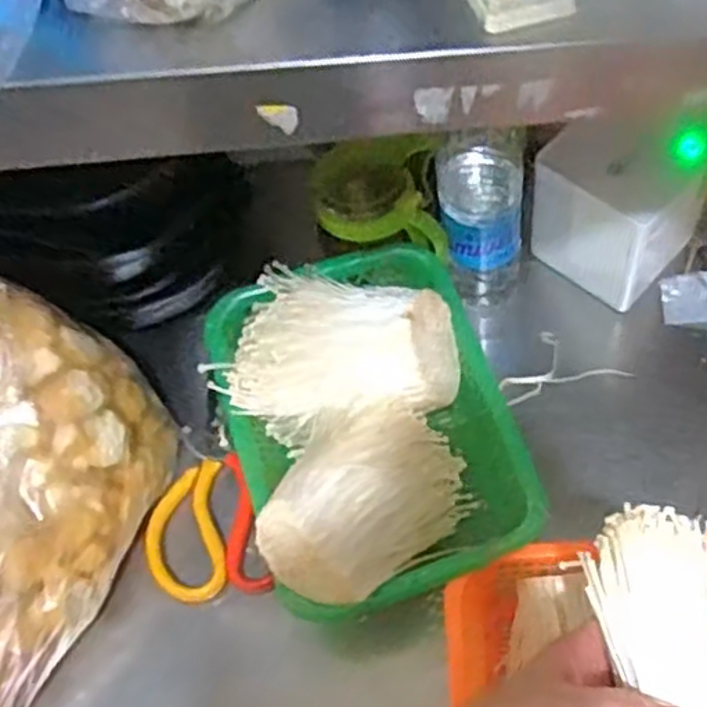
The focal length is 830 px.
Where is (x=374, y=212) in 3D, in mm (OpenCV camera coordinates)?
(23, -103, 670)

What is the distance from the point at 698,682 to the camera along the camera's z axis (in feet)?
1.158

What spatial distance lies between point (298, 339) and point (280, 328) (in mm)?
19

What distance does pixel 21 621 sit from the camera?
1.797 ft

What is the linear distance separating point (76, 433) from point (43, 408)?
0.025 metres

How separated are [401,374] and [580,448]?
17.5cm

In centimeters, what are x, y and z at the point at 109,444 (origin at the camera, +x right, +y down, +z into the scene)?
(-15.7, 6.8, 61.5)

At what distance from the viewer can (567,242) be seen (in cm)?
67.9

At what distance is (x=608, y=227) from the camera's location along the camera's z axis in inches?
25.33

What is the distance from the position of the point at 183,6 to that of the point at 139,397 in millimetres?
343

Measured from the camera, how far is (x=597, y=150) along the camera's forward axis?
631 mm

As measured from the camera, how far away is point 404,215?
0.672 m

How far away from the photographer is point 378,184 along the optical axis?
0.660 m

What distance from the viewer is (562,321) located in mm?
729

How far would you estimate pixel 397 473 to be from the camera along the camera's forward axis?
1.898 feet

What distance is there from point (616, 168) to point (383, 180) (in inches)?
7.02

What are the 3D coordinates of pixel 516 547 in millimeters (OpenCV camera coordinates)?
(107, 128, 525)
